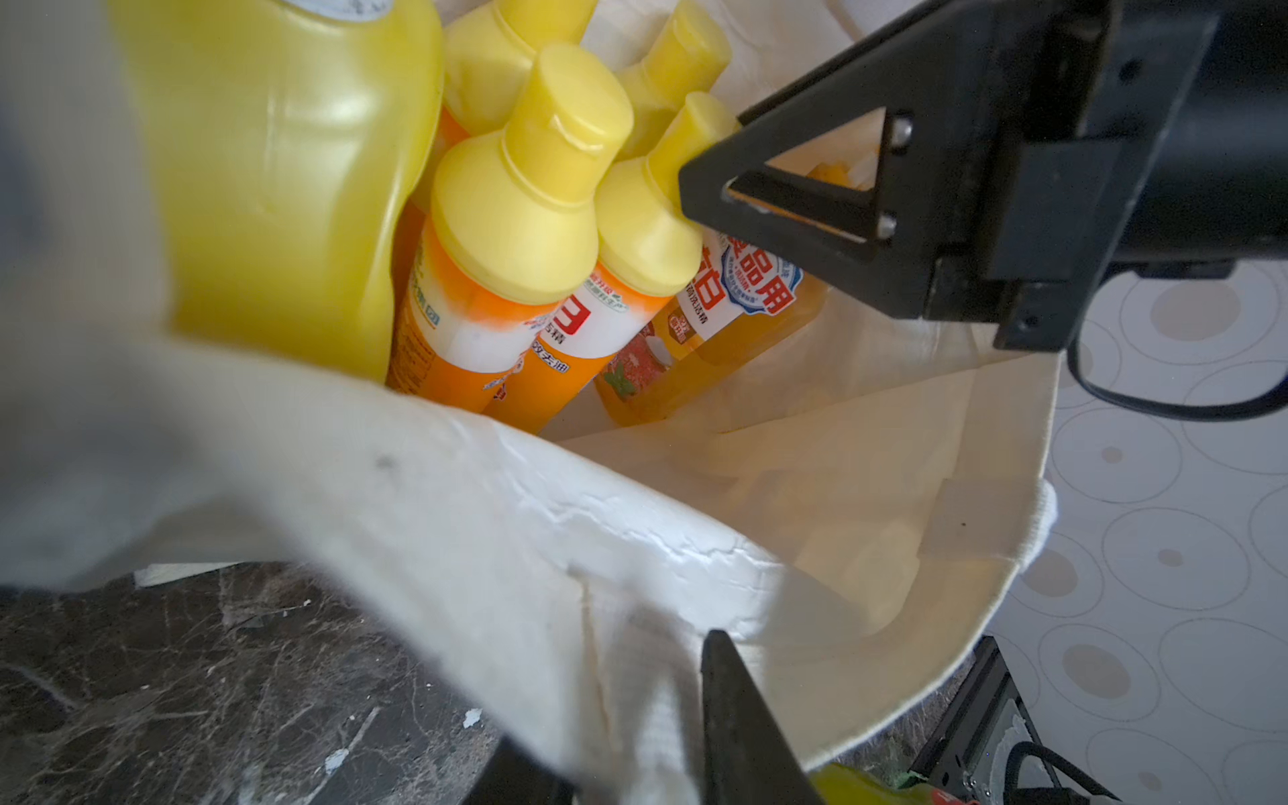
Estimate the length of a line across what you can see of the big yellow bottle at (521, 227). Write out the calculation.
True span ≈ 5.0 cm
Opposite edges: (430, 204), (598, 247)
Apparent span = sqrt((598 - 430)^2 + (247 - 204)^2) = 173 px
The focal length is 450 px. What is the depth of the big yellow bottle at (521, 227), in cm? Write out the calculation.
Depth = focal length * true span / apparent span = 450 * 5.0 / 173 = 13.0 cm
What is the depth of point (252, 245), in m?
0.10
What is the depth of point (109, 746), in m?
0.18
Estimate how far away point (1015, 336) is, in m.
0.11
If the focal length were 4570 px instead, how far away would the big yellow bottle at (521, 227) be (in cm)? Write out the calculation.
Depth = focal length * true span / apparent span = 4570 * 5.0 / 173 = 132.1 cm
